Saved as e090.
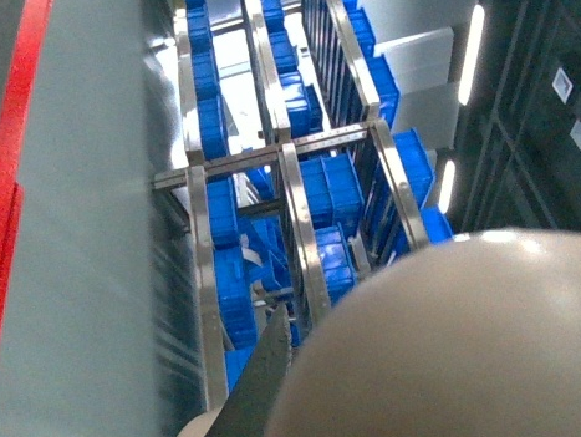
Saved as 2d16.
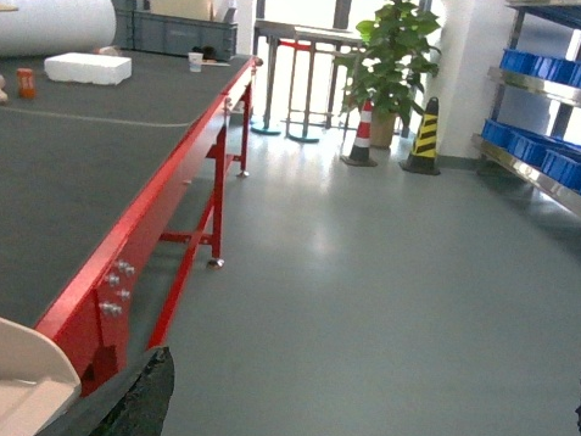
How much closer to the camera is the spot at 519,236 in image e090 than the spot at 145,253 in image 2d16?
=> 78.9 cm
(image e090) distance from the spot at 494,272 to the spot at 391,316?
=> 1.7 cm
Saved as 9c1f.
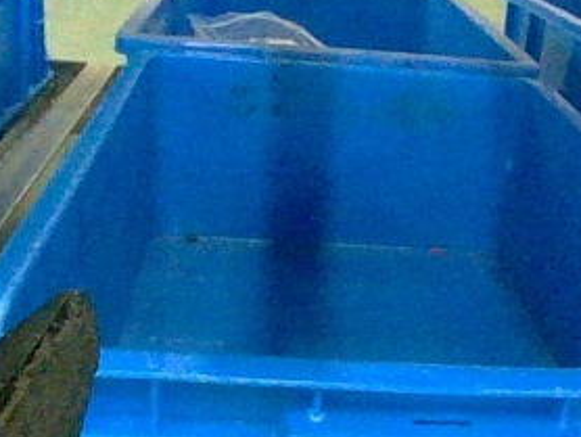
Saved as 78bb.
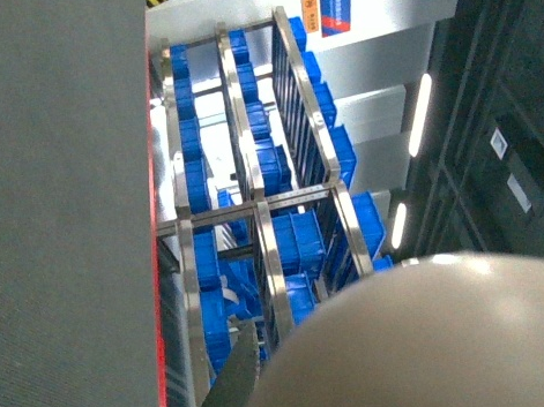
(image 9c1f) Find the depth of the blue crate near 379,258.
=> 70.9 cm
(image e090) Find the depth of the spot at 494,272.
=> 7.5 cm
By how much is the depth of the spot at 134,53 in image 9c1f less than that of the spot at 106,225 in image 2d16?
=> 15.6 cm
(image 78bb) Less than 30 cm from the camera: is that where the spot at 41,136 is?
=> no
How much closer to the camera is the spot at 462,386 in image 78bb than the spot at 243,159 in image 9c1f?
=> 63.4 cm
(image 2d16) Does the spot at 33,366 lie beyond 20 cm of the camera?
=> yes
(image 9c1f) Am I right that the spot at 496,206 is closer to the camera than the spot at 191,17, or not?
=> yes
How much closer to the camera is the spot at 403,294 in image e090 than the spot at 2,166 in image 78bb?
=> 25.0 cm
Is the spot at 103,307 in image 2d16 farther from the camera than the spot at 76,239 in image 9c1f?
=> yes
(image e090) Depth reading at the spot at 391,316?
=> 7.7 cm
